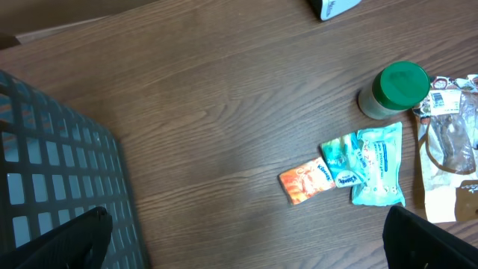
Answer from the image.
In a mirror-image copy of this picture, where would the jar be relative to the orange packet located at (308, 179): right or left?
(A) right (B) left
B
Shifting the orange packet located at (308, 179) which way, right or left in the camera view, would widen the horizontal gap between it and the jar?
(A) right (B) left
B
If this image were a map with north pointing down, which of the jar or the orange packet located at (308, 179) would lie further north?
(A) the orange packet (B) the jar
A
